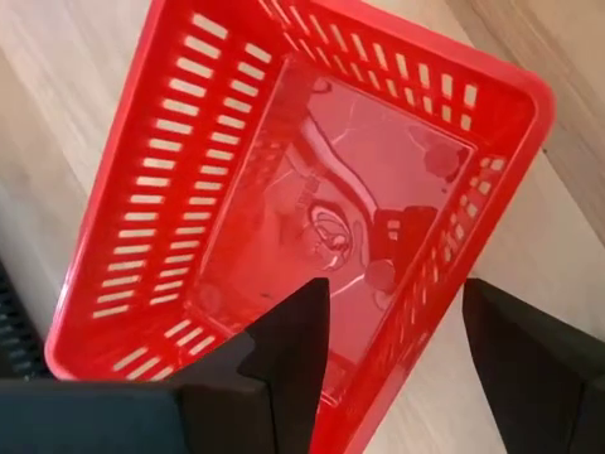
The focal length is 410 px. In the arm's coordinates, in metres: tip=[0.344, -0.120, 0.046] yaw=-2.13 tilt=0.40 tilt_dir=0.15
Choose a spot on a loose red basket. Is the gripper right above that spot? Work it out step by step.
Loose red basket: at (329, 189)
Spot straight below the gripper: (421, 273)
Error right in the picture ≈ -0.040 m
Error up in the picture ≈ 0.034 m
Picture right, in the arm's axes = (cos(yaw), sin(yaw)) = (cos(-2.13), sin(-2.13)) = (-0.531, -0.848)
Picture up, in the arm's axes = (-sin(yaw), cos(yaw)) = (0.848, -0.531)
Move = error right × picture right + error up × picture up = -0.040 × (-0.531, -0.848) + 0.034 × (0.848, -0.531) = (0.050, 0.016) m
Target = tip + move = (0.344, -0.120) + (0.050, 0.016) = (0.394, -0.104) m
Length of the move = √(0.050² + 0.016²) = 0.052 m
Lined up (within 0.02 m)? 0.052 ≥ 0.02, so no
